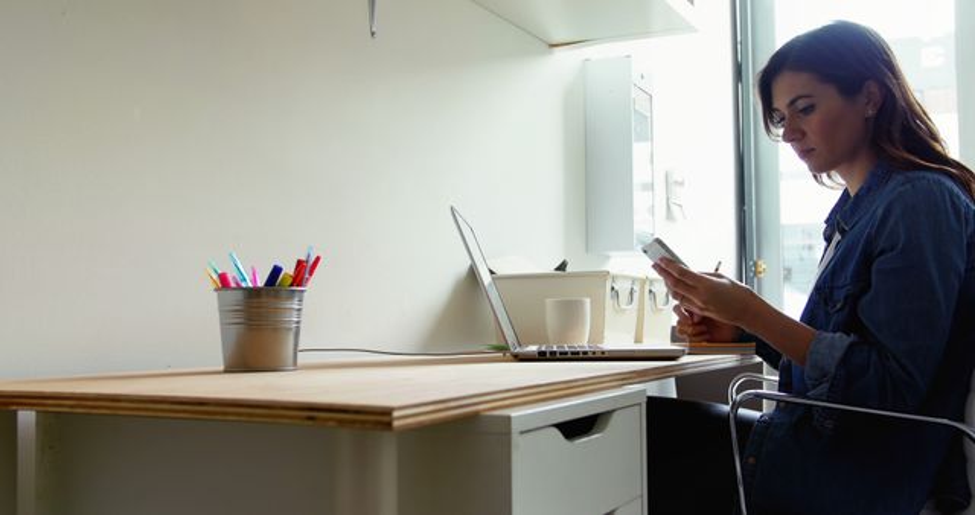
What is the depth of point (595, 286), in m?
1.93
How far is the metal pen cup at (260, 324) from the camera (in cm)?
122.6
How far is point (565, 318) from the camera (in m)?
1.85
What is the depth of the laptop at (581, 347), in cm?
154.1
